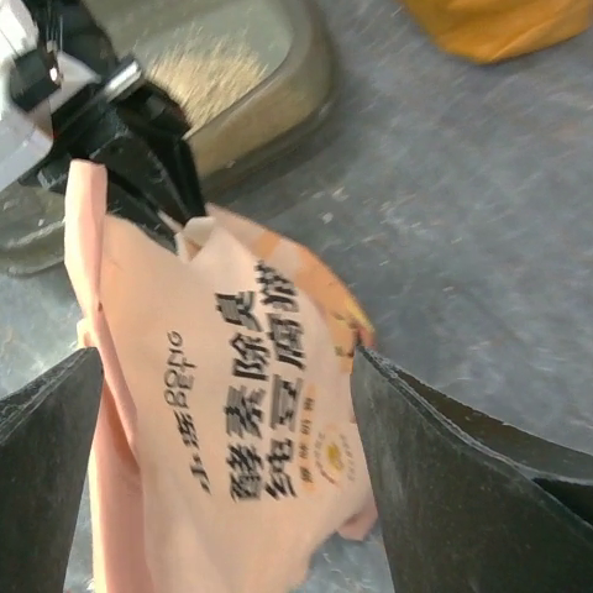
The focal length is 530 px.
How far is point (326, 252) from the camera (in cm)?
46.4
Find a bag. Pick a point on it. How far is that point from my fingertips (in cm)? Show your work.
Where the fingertips would meet: at (225, 360), depth ≈ 14.9 cm
Bag: at (487, 31), depth ≈ 44.8 cm
Forward = object depth − fingertip depth = 44.8 − 14.9 = 29.9 cm
Right of the fingertips ≈ 21.8 cm
Down from the fingertips ≈ -24.4 cm
Total distance = √(forward² + right² + down²) = √(29.9² + 21.8² + (-24.4)²) = 44.3 cm
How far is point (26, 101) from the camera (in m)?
0.197
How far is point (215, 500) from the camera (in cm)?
22.5
